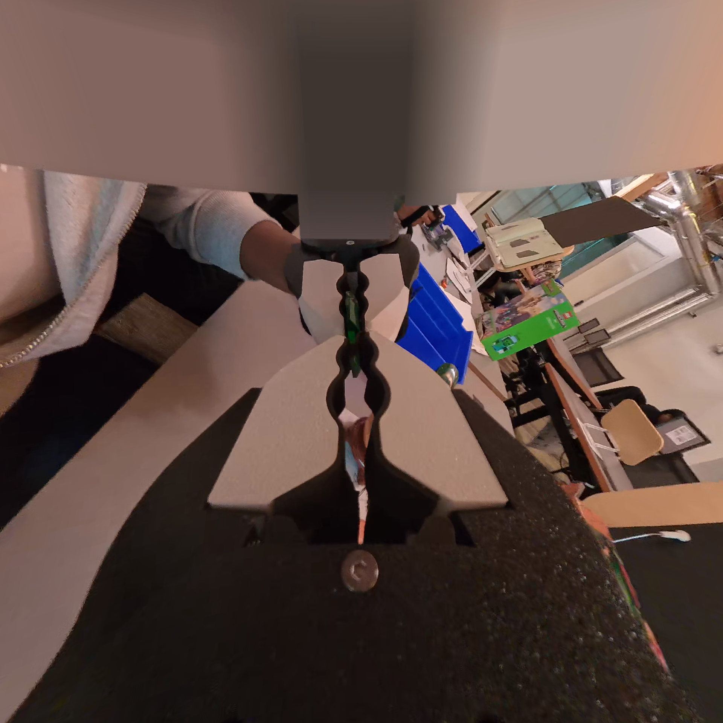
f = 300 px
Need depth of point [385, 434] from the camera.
approximately 7.9 cm

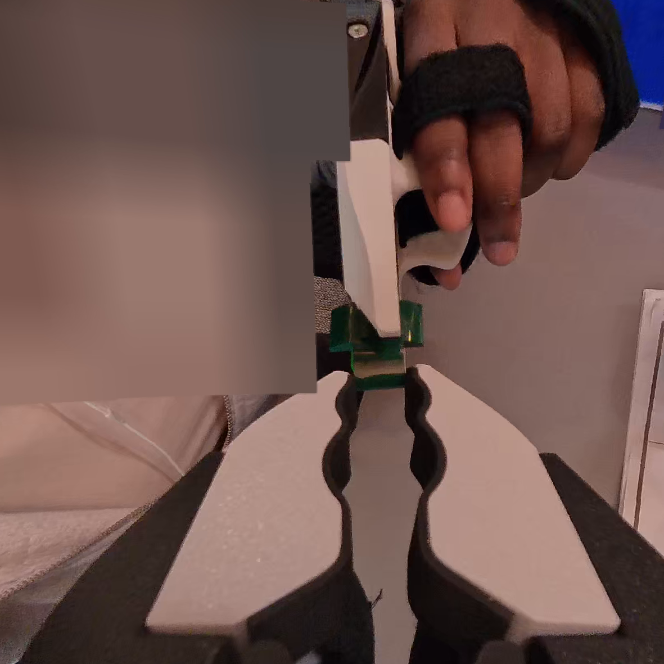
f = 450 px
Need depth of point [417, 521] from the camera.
approximately 7.3 cm

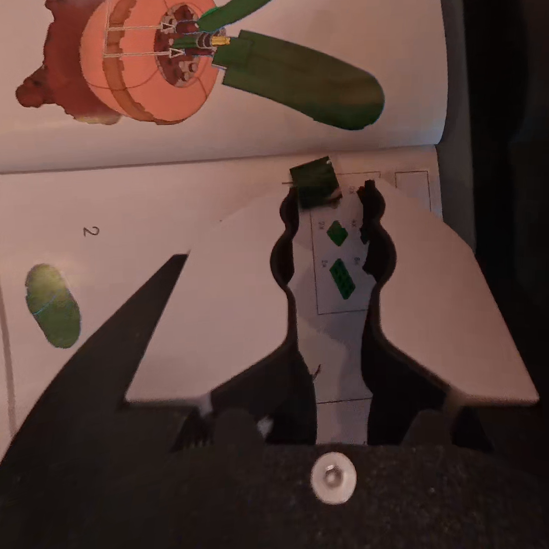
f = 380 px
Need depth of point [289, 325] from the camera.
approximately 7.8 cm

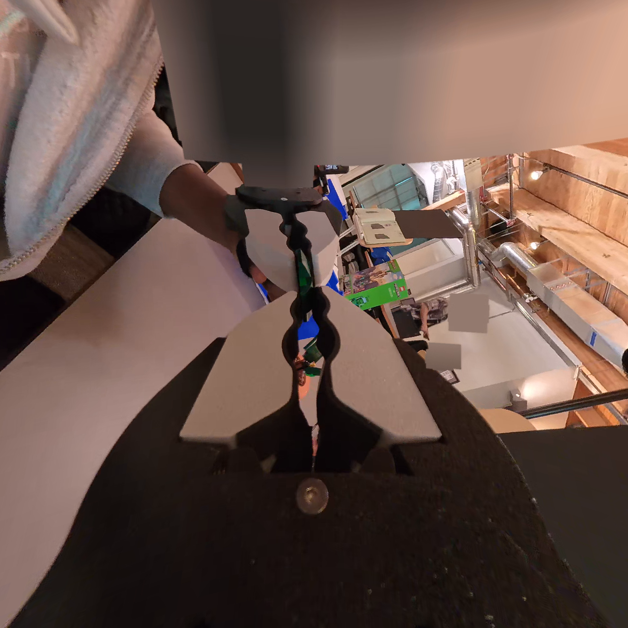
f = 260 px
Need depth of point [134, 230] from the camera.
approximately 33.4 cm

